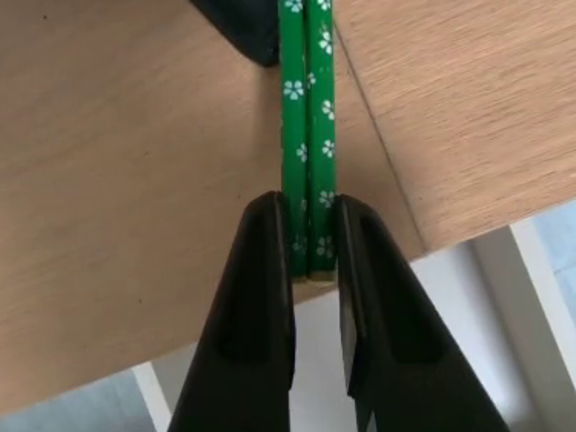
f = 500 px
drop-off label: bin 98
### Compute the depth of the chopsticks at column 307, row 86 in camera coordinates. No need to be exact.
13 cm

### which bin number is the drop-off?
The drop-off is bin 98.

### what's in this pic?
A black two-finger gripper is at a pair of green sticks with white flower prints, over a wooden surface.

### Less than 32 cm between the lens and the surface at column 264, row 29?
yes

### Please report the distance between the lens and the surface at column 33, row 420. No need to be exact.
95 cm

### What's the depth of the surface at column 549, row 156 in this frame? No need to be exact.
13 cm

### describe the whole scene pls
Two dark gripper fingers come in from the bottom of the view, on either side of the ends of two green sticks patterned with white flowers. Below them is a light brown wooden surface with a seam, and a black object is partly visible at the top. Past the wood's edge there are white and greyish-blue areas lower down.

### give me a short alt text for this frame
Black gripper fingers at two green floral sticks above a wooden tabletop.

